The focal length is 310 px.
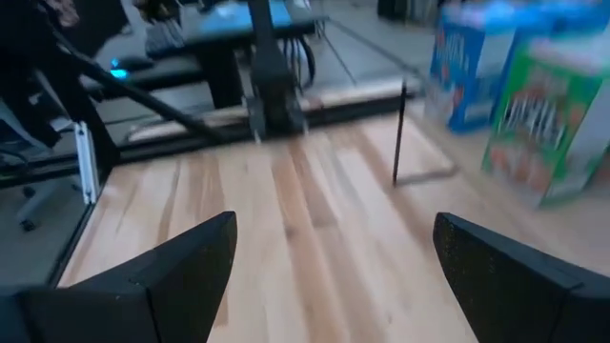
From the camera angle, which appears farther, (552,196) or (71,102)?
(71,102)

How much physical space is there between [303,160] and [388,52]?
11.454 feet

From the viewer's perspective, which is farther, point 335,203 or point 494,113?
point 335,203

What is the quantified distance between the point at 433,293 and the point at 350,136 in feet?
1.25

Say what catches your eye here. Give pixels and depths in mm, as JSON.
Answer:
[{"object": "green box", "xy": [538, 113], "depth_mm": 240}]

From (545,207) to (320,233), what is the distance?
0.920ft

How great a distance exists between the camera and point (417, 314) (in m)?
0.35

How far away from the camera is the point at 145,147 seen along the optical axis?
0.68 m

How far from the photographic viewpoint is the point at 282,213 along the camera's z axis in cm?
50.4

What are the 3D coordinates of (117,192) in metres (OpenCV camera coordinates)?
(-0.365, 0.036, 0.582)

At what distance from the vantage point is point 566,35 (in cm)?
32.3

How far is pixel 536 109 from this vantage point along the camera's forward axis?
0.24 m

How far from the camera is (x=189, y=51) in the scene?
40.40 inches

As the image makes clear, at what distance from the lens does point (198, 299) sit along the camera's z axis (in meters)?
0.08

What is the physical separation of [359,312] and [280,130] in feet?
1.40

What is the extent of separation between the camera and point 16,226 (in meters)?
1.74

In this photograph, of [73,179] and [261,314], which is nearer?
[261,314]

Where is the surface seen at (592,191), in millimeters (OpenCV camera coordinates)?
(256, 16, 276)
